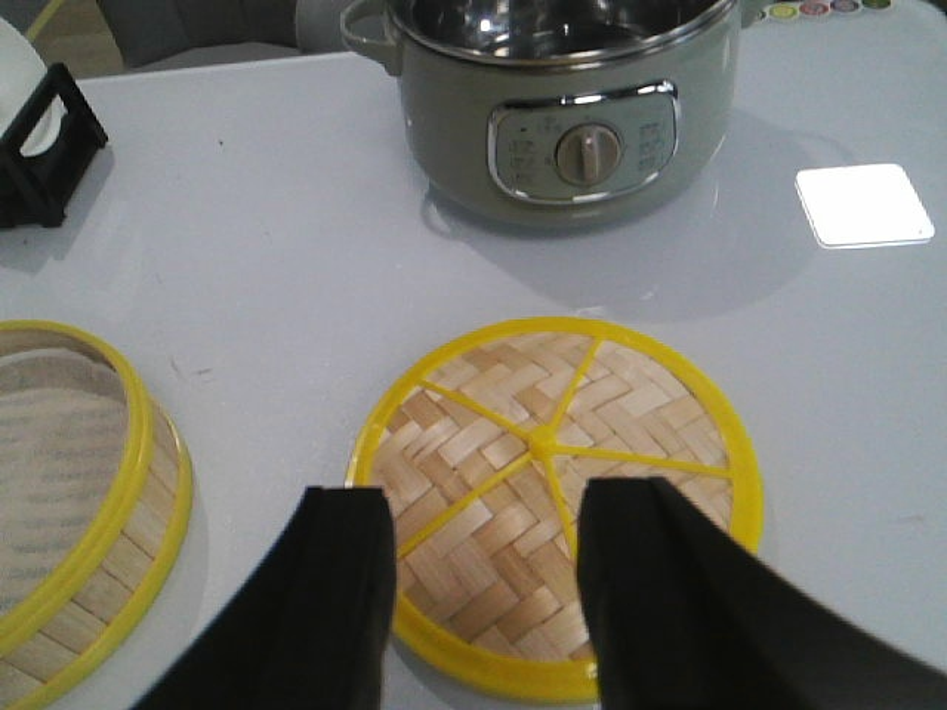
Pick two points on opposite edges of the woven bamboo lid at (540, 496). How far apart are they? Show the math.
True span ~ 22.1 cm
Edge pixels: (396, 632), (685, 361)
Apparent span = sqrt((685 - 396)**2 + (632 - 361)**2) = 396 px
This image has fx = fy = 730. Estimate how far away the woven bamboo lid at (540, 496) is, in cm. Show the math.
Distance from the camera = focal length * true span / apparent span = 730 * 22.1 / 396 = 40.7 cm
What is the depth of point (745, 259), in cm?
50.7
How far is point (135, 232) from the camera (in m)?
0.601
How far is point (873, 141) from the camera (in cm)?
57.1
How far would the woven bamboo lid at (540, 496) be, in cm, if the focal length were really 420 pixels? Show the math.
Distance from the camera = focal length * true span / apparent span = 420 * 22.1 / 396 = 23.4 cm
